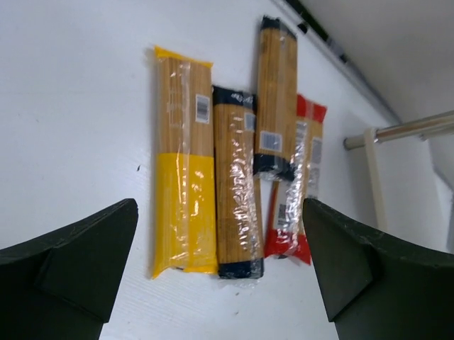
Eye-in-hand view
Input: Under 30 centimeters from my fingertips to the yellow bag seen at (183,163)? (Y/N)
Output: Y
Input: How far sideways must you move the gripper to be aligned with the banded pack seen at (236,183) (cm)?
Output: It's 1.7 centimeters right.
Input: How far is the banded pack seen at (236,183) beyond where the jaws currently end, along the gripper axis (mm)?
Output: Around 158 millimeters to go.
